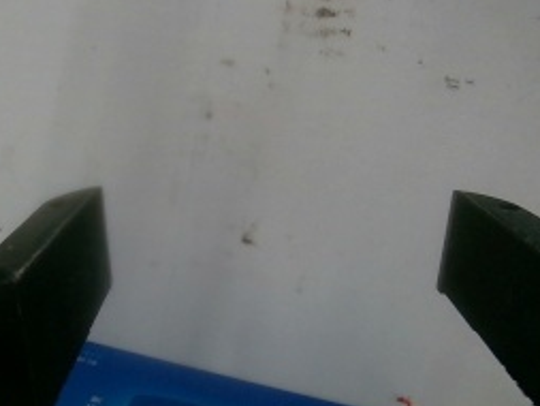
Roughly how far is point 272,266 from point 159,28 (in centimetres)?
15.3

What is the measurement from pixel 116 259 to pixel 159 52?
12.6 centimetres

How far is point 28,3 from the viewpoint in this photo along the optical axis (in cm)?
26.0

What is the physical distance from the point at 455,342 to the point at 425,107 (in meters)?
0.138

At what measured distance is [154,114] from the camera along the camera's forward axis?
267 millimetres

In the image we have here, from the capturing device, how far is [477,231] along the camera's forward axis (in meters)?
0.092

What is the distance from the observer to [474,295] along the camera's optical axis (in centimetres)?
9.4

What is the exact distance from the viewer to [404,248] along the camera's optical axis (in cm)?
27.6

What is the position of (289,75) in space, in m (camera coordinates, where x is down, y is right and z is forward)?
(-0.072, 0.010, 0.265)

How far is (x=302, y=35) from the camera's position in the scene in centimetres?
26.3

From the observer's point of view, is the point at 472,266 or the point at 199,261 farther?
the point at 199,261

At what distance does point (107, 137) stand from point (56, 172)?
3.8 cm

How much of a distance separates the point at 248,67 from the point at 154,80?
0.055 metres

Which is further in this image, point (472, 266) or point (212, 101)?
point (212, 101)

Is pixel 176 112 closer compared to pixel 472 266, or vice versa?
pixel 472 266

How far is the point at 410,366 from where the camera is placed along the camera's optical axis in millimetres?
283

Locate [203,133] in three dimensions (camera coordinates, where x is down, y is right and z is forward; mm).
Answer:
(-41, -39, 268)

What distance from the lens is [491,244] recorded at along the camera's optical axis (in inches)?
3.48

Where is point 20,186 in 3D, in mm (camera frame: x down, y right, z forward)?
(-10, -153, 271)

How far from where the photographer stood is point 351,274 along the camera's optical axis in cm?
27.7

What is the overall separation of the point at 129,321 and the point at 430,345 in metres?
0.181
